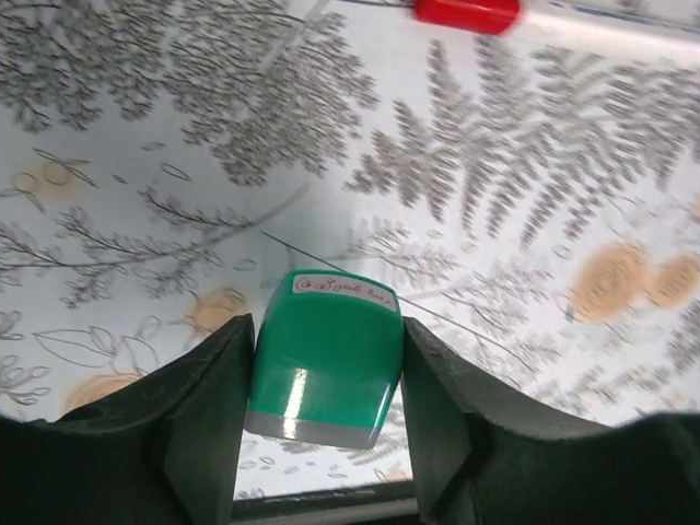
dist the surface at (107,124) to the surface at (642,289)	236mm
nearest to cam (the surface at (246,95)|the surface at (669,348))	the surface at (246,95)
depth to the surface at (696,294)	242mm
